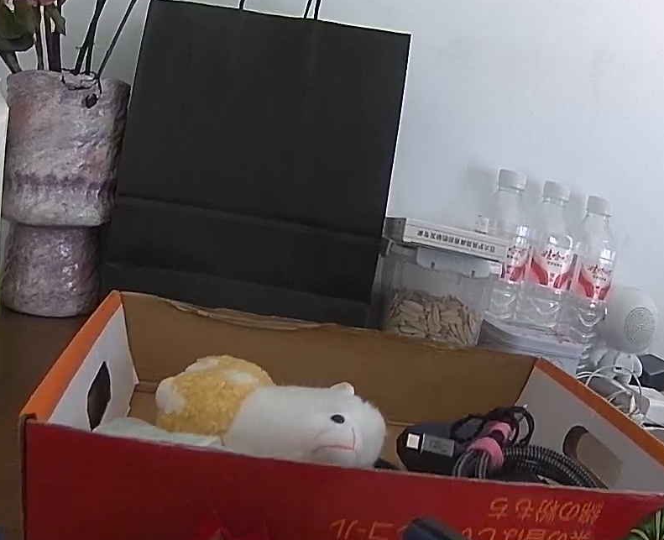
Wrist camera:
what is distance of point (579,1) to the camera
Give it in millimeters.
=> 715 millimeters
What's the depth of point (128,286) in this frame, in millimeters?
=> 574 millimeters
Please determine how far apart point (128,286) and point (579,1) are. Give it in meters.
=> 0.653 meters
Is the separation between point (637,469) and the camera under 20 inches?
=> yep
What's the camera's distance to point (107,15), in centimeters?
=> 62.0 centimeters
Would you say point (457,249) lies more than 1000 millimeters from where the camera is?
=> nope
